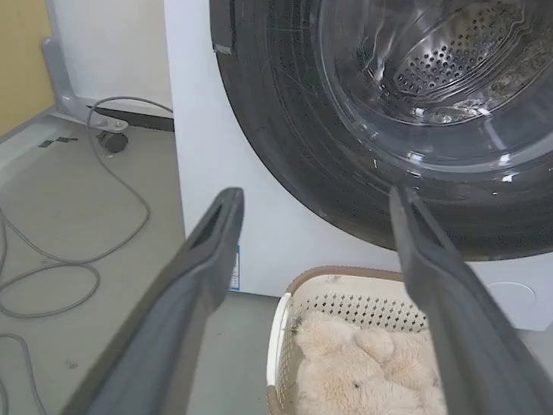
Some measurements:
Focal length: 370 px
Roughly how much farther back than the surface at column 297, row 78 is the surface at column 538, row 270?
4.8in behind.
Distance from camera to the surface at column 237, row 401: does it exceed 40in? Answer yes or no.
no
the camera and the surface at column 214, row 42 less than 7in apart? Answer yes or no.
no
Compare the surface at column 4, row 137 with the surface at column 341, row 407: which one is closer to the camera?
Looks like the surface at column 341, row 407.
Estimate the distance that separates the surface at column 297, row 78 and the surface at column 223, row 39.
Roughly 3.4in in a straight line.
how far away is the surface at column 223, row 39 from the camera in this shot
About 13.4in.
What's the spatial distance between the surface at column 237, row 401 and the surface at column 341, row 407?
The distance is about 7.5in.
